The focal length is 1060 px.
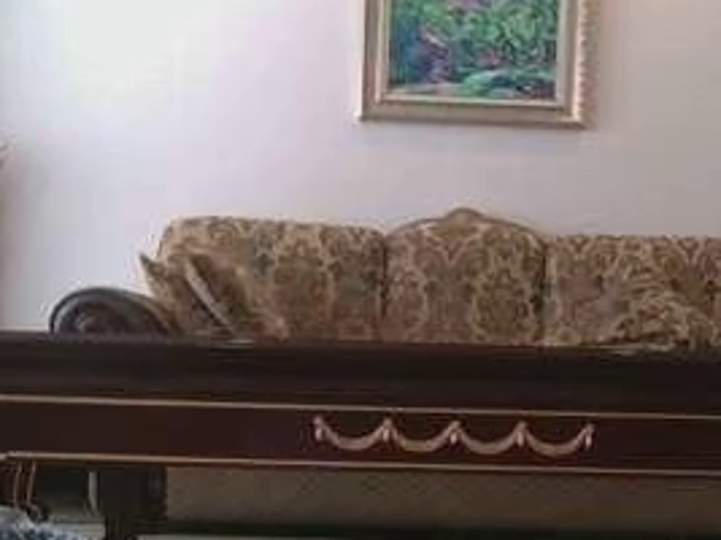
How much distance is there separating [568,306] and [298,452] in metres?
1.894

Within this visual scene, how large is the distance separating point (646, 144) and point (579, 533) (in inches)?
62.90

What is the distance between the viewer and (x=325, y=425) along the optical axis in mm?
1710

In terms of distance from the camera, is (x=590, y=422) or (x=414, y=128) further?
(x=414, y=128)

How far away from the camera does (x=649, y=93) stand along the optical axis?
12.517 feet

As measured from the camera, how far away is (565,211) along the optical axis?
12.445ft

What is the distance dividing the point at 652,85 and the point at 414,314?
1229mm

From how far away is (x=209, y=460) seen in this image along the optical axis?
1.717 m

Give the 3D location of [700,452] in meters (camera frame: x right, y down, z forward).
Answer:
(0.556, 0.296, 1.668)

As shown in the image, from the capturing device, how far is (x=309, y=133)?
3882 millimetres

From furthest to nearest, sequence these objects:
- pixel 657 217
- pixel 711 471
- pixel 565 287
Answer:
pixel 657 217
pixel 565 287
pixel 711 471

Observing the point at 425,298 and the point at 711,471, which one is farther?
the point at 425,298

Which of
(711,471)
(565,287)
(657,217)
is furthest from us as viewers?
(657,217)

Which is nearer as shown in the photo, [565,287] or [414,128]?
[565,287]

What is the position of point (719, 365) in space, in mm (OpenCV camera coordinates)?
(557, 147, 1596)

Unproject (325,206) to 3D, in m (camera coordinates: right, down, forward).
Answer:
(-0.116, -0.215, 3.853)

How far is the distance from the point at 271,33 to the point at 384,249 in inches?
36.26

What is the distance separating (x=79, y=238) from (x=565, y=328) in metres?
1.771

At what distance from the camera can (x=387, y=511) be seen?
9.216ft

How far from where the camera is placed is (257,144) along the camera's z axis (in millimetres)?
3889

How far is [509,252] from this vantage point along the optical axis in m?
3.529

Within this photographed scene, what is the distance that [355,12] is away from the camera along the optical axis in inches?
154.01

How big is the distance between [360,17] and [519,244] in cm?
102.0
